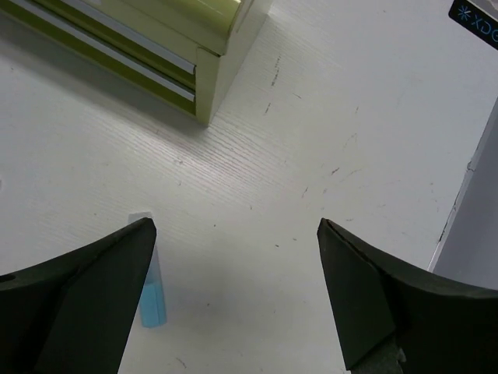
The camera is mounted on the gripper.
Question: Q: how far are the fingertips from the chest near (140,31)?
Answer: Approximately 13.0 cm

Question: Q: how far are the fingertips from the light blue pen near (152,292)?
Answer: Approximately 20.1 cm

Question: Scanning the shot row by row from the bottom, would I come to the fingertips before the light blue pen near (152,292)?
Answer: No

